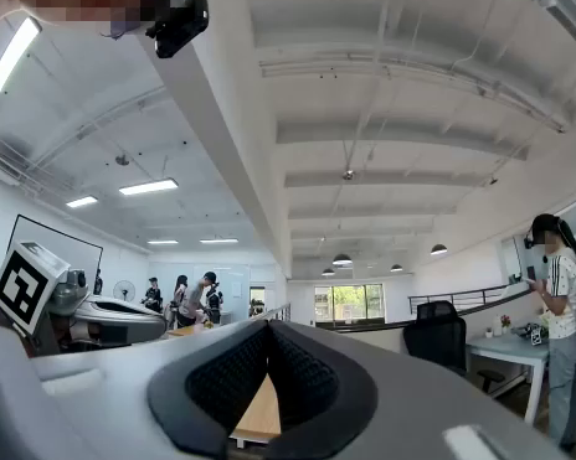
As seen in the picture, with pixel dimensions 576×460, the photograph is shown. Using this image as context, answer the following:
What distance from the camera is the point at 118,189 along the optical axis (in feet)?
12.245

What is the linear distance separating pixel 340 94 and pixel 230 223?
4.815 metres

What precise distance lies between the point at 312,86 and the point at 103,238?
6933 mm

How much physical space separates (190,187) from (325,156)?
3123mm

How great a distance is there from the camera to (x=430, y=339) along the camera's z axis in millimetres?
1114

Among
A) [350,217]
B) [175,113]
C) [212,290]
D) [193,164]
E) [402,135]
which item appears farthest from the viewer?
[350,217]

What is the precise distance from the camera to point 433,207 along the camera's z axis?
209.22 inches

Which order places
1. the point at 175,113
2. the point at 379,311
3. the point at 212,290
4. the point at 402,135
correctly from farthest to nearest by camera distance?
the point at 379,311 → the point at 212,290 → the point at 402,135 → the point at 175,113

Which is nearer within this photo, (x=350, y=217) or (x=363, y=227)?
(x=350, y=217)

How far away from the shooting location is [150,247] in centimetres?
584.2

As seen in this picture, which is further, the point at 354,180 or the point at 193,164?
the point at 354,180

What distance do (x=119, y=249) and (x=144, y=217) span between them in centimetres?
146.8

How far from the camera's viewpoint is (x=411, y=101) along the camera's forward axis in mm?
2207

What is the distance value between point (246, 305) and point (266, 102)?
214.48 inches

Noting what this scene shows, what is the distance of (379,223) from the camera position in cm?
610.3

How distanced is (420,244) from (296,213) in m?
5.119

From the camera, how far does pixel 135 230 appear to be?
5568mm

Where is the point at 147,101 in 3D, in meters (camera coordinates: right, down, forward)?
(-1.792, -1.709, 1.780)

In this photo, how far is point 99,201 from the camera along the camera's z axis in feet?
13.415

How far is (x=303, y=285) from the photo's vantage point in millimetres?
6417

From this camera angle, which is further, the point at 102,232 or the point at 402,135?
the point at 102,232

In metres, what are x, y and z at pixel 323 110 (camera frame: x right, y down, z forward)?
(0.541, -1.752, 2.509)

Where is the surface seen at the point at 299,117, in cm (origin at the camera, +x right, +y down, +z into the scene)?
(19.8, -170.9, 261.7)
